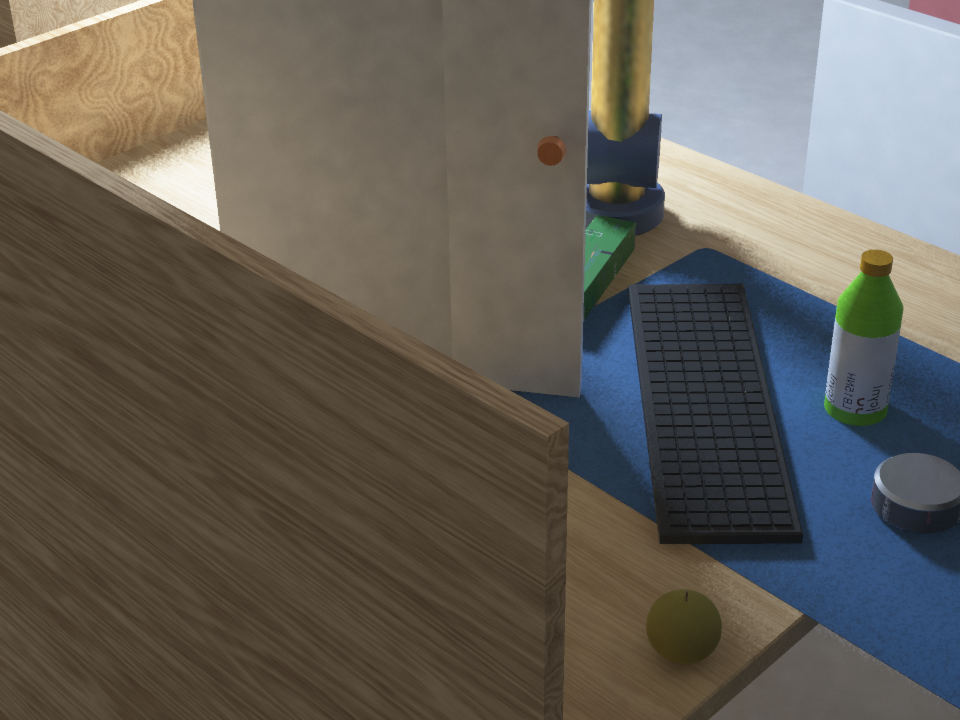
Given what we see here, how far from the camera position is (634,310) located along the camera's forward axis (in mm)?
1785

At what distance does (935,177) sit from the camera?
10.055 feet

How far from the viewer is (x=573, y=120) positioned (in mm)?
1495

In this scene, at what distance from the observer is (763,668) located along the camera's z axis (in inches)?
54.46

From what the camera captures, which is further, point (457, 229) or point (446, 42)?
point (457, 229)

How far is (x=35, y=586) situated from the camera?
1.736m

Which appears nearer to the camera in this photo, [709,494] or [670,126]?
[709,494]

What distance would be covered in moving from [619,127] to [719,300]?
247 millimetres

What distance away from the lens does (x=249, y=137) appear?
5.057 feet

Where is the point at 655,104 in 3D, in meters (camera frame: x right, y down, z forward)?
(0.409, -0.595, 3.771)

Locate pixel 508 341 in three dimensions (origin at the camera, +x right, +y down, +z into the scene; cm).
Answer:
(2.9, -1.9, 164.8)

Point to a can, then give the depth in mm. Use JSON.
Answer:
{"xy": [917, 493], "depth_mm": 1482}

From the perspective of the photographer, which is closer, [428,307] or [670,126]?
[428,307]

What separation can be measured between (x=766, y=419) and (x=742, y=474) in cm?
9.0

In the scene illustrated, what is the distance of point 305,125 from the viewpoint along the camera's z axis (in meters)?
1.534

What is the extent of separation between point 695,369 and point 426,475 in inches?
25.63

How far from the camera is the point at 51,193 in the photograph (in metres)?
1.316

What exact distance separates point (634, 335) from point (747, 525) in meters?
0.335
